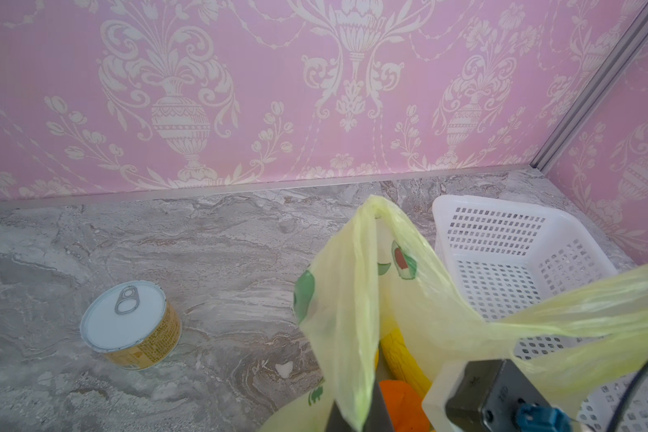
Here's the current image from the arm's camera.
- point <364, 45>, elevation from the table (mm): 239
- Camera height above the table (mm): 379
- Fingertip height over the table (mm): 277
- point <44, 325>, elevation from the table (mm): 0
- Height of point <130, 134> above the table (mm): 92
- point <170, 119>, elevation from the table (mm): 116
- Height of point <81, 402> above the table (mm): 0
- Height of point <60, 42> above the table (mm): 212
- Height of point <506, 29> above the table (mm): 283
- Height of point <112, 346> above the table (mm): 59
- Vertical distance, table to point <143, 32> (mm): 230
